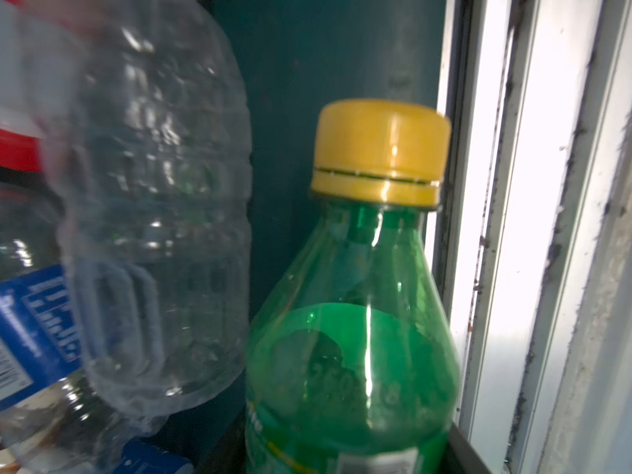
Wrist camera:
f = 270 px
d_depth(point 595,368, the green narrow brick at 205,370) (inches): not found
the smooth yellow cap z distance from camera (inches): 2
